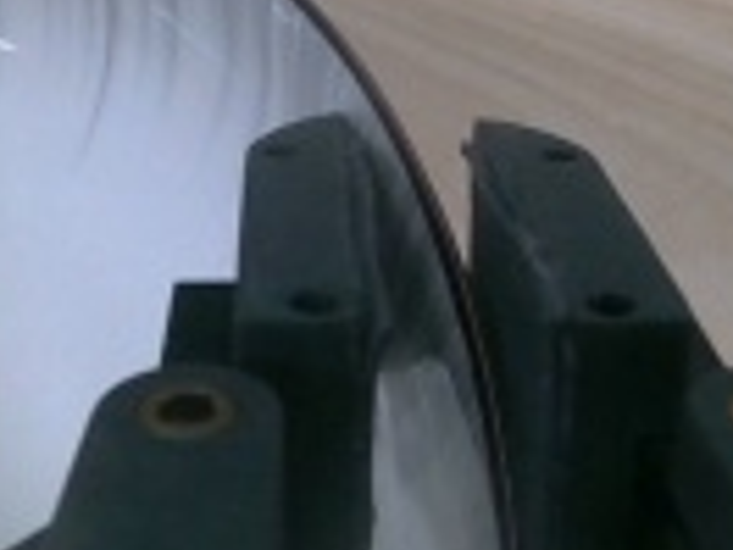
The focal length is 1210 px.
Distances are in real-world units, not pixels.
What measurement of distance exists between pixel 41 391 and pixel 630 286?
104 millimetres

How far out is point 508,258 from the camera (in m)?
0.087

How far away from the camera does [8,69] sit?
15.6 cm

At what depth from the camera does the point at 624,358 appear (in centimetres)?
7.6

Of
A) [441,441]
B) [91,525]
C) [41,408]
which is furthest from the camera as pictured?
[41,408]

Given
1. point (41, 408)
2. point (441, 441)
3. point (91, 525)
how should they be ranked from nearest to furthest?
point (91, 525) < point (441, 441) < point (41, 408)

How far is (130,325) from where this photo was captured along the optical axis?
15.4cm

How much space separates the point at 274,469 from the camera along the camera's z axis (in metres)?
0.064

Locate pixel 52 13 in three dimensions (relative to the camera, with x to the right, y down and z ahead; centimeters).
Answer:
(-4.0, -3.3, 14.9)

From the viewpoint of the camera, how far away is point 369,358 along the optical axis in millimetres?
77

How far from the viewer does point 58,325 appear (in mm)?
160

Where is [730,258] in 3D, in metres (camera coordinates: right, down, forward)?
(0.045, -0.002, 0.154)

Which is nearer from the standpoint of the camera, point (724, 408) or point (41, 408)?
point (724, 408)

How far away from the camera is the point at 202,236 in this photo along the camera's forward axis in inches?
5.76

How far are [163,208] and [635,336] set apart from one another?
0.086 m

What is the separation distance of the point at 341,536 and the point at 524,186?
3.0cm

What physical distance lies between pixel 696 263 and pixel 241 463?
0.103 metres

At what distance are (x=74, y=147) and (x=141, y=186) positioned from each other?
1.2cm

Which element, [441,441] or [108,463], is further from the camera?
[441,441]

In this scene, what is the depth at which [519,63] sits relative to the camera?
0.183 m

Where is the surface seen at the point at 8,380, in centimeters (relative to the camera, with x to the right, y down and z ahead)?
(-4.9, 1.4, 16.3)

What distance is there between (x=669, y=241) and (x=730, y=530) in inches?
3.88
